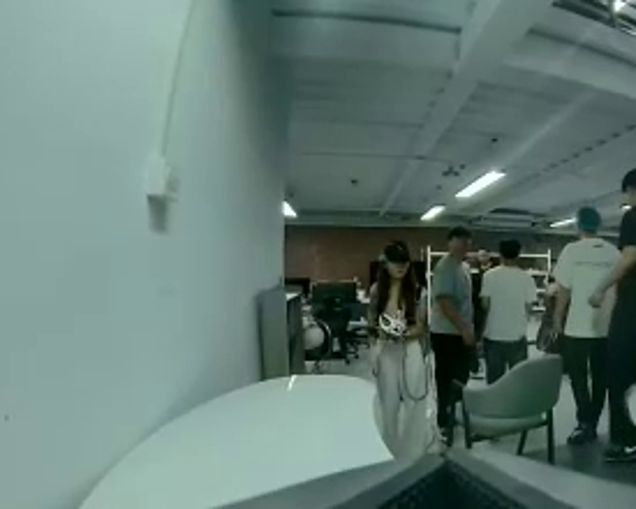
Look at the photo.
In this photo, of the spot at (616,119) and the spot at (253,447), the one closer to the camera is the spot at (253,447).
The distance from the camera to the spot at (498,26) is 1.41 m.
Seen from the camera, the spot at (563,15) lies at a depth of 1.60 m.
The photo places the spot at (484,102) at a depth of 2.62 m.
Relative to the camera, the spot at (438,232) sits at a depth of 4.86 m.
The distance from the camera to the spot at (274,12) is 1.88 m.
